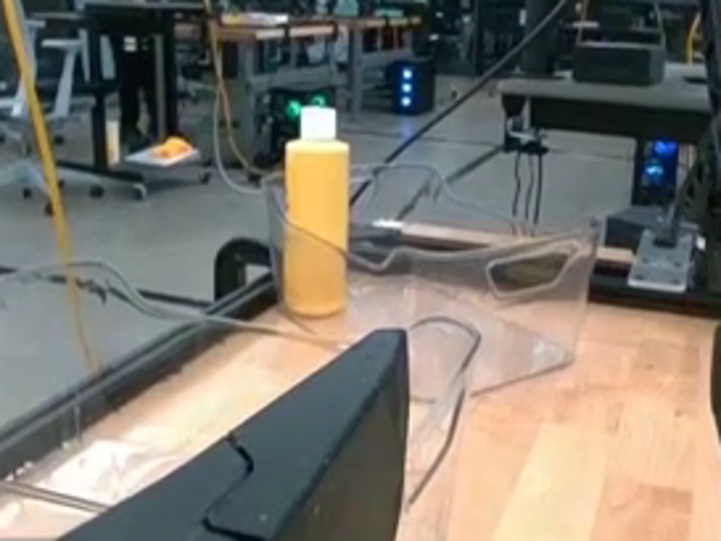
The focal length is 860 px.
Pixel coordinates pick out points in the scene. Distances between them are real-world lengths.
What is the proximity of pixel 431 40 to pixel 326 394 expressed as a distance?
5.491 m

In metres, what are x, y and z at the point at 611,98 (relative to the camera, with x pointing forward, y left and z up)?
(1.080, -0.330, 0.225)

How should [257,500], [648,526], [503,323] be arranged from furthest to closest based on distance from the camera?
[503,323]
[648,526]
[257,500]

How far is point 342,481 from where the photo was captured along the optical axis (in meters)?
0.077

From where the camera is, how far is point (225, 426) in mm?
541

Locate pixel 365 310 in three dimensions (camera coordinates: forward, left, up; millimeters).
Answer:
(717, -7, -32)

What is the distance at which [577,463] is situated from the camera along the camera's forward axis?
1.610 ft

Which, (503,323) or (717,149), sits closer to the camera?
(503,323)

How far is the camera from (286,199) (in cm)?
68.7

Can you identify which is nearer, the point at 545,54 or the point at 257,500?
the point at 257,500

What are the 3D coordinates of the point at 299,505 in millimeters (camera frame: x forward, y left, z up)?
(67, 4, -17)

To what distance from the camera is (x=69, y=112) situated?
4116mm

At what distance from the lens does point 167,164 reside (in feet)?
14.282

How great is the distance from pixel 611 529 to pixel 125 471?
261 millimetres

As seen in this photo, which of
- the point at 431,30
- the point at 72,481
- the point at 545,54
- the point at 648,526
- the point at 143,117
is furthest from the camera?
the point at 431,30

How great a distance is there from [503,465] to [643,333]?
9.28 inches

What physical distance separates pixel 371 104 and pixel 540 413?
5085 millimetres

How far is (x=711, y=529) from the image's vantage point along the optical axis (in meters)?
0.427

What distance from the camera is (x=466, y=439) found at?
0.520 meters

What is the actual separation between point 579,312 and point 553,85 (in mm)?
614

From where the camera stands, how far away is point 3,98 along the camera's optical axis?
377.7 cm

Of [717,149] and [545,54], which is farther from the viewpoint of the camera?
[545,54]

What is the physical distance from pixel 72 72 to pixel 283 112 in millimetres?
1152
